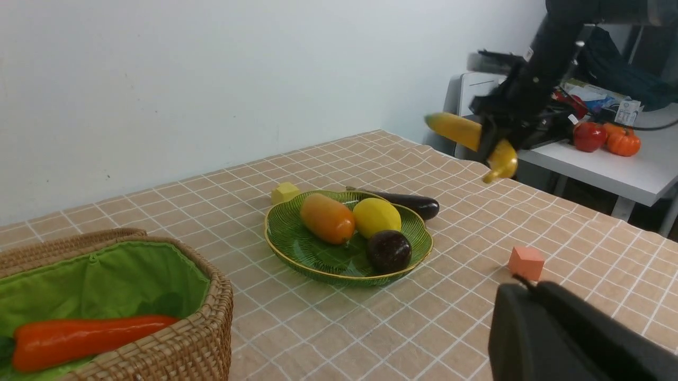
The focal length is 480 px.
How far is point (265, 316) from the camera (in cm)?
58.8
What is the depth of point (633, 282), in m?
0.728
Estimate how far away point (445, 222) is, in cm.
85.7
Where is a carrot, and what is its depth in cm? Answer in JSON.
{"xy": [53, 342], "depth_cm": 40.6}
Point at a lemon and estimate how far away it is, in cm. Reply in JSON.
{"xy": [375, 213], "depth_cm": 70.7}
